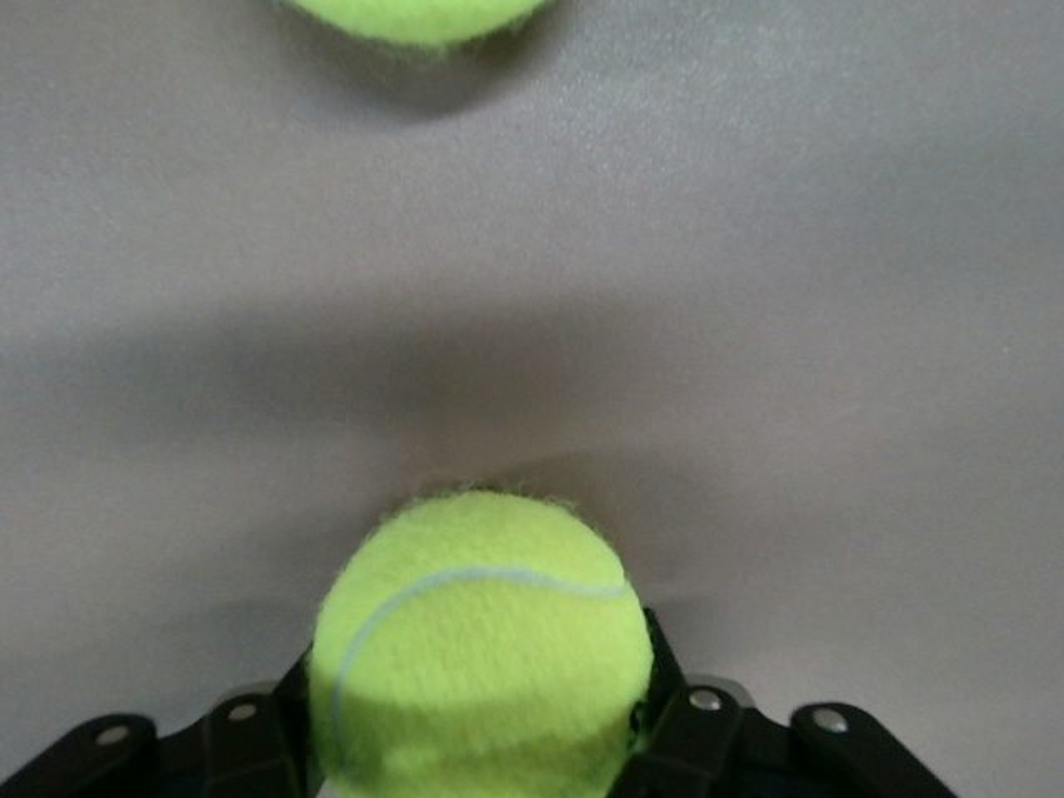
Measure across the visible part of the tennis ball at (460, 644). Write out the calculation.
Real span ~ 6.2 cm
Endpoints: (313, 644), (650, 644)
Apparent span = 650 - 313 = 337 px
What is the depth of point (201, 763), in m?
0.104
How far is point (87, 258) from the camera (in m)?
0.133
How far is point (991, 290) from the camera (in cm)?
13.9
